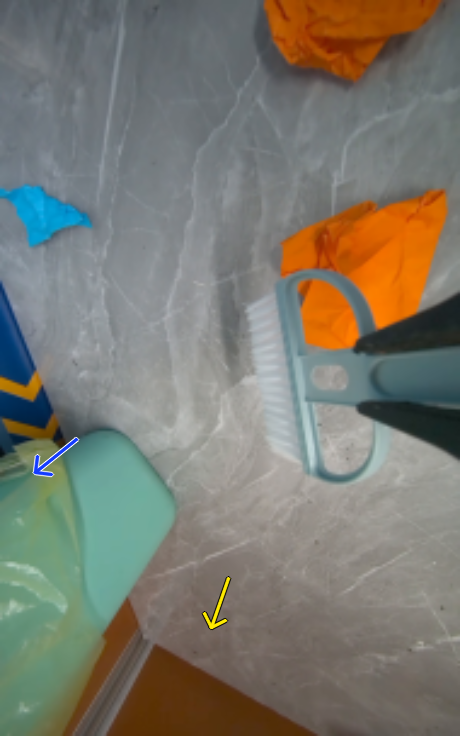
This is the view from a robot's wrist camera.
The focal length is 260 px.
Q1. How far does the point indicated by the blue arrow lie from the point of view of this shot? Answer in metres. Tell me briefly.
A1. 0.27m from the camera.

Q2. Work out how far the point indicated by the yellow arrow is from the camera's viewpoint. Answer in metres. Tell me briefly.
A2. The depth is 0.50m.

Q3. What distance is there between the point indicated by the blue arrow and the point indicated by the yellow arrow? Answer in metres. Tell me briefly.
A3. Straight line: 0.48m.

